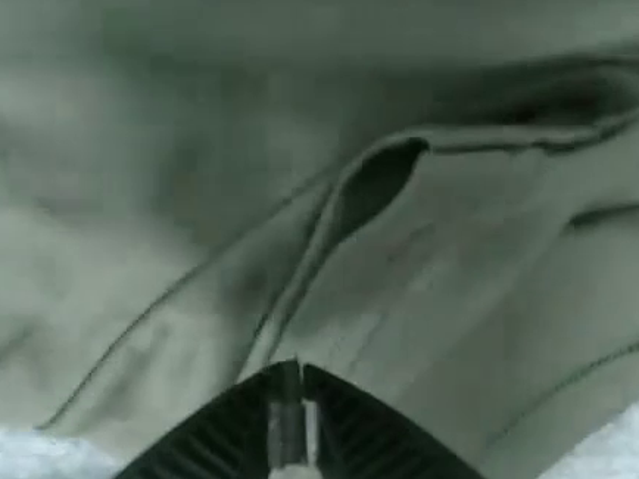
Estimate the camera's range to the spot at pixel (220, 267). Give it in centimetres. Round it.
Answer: around 14 cm
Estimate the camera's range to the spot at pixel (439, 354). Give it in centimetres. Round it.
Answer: around 16 cm
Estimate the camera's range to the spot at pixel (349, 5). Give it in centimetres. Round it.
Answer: around 11 cm
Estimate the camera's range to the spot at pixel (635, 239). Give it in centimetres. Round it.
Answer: around 14 cm
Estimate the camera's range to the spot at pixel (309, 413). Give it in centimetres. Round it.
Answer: around 12 cm
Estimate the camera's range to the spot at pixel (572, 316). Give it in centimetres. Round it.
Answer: around 15 cm
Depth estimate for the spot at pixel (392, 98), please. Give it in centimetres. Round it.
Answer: around 12 cm
